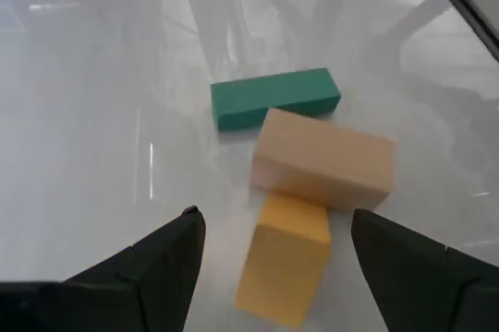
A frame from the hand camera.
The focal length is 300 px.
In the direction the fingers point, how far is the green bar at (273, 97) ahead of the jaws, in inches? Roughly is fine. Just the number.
3
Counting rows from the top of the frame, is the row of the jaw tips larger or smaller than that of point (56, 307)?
smaller
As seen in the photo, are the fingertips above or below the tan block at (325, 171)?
below
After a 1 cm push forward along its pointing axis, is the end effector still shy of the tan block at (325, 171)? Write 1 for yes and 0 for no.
1
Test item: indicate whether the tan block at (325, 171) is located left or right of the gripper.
right
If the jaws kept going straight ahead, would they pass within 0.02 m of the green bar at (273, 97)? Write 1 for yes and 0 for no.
0
